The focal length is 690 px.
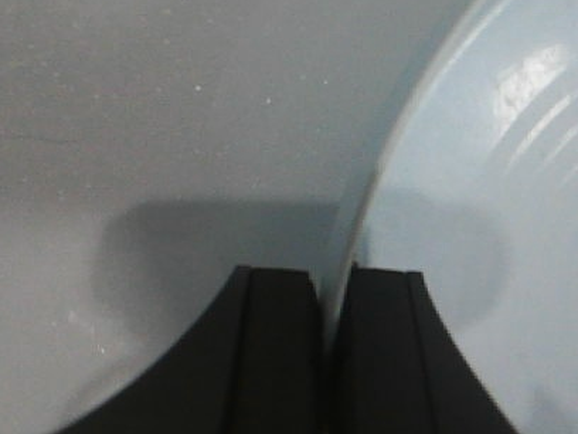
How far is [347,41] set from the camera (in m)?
0.155

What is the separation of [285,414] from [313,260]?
9.2 cm

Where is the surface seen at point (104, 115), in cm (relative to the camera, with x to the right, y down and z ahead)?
(-3.8, -2.1, 14.6)

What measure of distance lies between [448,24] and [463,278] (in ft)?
0.194

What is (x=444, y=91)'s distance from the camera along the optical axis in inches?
5.23

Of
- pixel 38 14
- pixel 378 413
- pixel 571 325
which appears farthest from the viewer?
pixel 571 325

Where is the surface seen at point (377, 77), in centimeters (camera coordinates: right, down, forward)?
(2.1, -3.2, 15.9)

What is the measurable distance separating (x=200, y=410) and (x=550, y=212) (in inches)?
3.90

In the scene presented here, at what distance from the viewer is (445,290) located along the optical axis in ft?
0.482

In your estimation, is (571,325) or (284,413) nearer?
(284,413)

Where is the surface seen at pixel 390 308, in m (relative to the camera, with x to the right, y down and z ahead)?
(0.015, 0.014, 0.104)

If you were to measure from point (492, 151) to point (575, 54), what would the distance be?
2.7 cm

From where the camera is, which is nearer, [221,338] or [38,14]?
[221,338]

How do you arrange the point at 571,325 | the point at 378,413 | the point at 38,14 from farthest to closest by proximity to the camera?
the point at 571,325
the point at 38,14
the point at 378,413

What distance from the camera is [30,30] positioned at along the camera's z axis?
0.450 ft

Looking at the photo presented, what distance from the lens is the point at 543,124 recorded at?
14.2 centimetres

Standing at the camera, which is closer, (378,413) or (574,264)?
(378,413)

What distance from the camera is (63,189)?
0.491ft

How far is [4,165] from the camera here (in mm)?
145

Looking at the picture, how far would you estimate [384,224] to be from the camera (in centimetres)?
13.8

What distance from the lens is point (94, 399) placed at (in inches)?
6.68

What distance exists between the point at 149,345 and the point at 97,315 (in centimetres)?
1.5
